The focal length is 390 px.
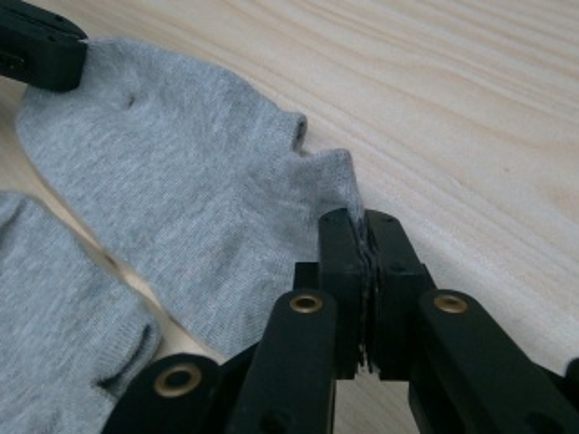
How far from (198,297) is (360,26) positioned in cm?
13.5

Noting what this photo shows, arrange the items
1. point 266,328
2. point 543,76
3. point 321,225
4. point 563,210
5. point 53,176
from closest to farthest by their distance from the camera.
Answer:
point 266,328, point 321,225, point 563,210, point 543,76, point 53,176

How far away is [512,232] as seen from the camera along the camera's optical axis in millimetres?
119

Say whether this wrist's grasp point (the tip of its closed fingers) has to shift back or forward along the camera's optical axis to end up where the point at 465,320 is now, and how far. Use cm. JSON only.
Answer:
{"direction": "back", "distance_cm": 4.8}

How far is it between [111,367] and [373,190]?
0.334ft

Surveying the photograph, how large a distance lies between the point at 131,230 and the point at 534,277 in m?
0.129

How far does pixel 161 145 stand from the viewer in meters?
0.160

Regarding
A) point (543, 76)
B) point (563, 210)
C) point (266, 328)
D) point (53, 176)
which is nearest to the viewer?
point (266, 328)

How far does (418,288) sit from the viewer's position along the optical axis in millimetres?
72

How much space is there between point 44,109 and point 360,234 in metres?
0.155

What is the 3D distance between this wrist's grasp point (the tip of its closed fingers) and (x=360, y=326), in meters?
0.036

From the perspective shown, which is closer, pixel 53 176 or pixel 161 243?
pixel 161 243

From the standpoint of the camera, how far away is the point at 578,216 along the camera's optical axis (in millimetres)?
117

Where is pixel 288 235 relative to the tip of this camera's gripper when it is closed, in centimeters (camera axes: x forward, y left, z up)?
(0.4, 1.8, 0.1)

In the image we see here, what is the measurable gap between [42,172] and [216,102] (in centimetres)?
7.7

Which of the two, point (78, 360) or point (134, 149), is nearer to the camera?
point (78, 360)

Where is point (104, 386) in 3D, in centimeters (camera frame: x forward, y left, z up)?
(12.6, 5.7, -5.2)

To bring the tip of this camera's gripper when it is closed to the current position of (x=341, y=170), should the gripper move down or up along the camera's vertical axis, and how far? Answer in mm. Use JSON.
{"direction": "up", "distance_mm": 19}

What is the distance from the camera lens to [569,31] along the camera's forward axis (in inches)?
5.80

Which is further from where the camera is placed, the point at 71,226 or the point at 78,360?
the point at 71,226

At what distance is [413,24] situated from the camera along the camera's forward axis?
6.53 inches

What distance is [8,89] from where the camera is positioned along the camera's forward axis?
0.661 feet

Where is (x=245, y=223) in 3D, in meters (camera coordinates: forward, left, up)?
(0.125, 0.013, -0.002)

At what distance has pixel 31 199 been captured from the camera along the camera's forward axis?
0.163 metres

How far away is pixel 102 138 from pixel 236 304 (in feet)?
0.337

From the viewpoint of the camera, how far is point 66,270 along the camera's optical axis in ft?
0.463

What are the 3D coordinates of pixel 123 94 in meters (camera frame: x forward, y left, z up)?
(0.174, 0.071, 0.053)
